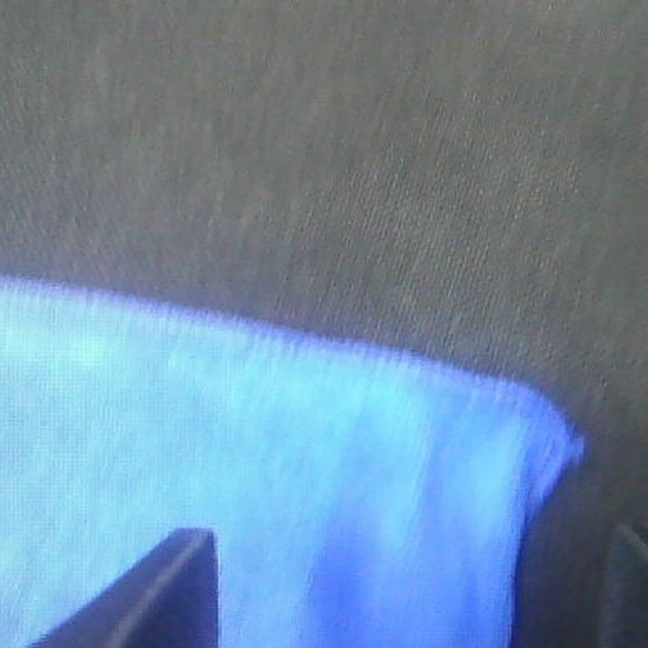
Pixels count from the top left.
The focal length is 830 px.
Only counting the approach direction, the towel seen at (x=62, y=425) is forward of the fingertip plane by 2.0 inches.
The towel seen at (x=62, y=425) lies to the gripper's left.
